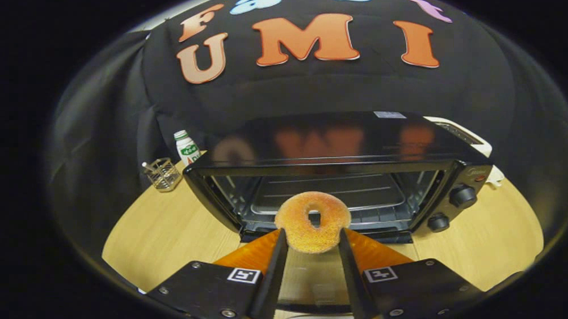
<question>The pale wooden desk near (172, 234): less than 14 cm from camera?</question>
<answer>No.</answer>
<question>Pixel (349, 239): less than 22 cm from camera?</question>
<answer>Yes.</answer>
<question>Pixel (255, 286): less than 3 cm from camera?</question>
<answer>No.</answer>
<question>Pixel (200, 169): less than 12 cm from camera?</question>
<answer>No.</answer>
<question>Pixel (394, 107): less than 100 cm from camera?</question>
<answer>Yes.</answer>
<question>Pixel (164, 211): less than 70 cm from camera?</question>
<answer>Yes.</answer>
